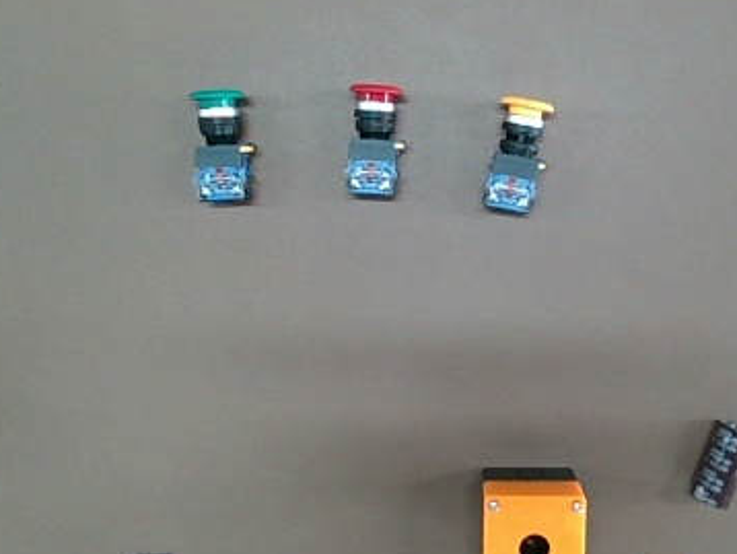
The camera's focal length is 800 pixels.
> distance from camera to the point at (77,202)? Tell me briefly.
62.6 centimeters from the camera.
> How far away from the viewer does the point at (490,363) sit? Tell me briefly.
It's about 60.0 centimeters away.
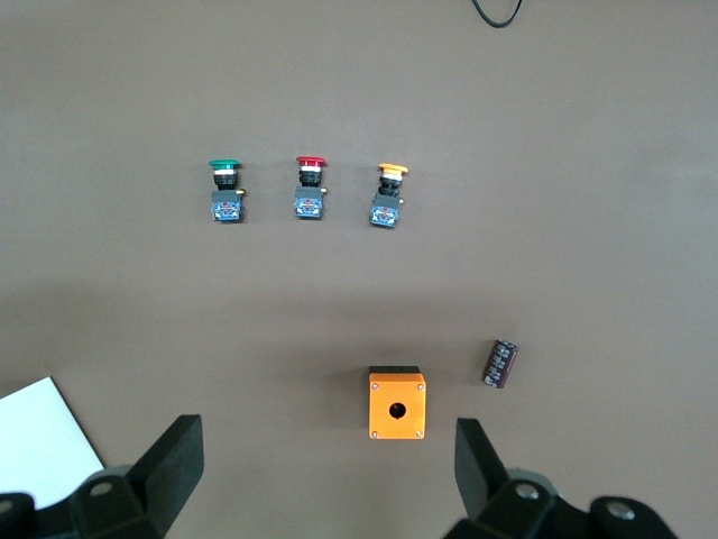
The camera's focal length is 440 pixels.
> distance from camera to the point at (137,303)? Tell me briefly.
60.4 centimeters from the camera.
> How far away from the viewer does the point at (425,40) sit? Tell me briefly.
It's about 56.5 centimeters away.
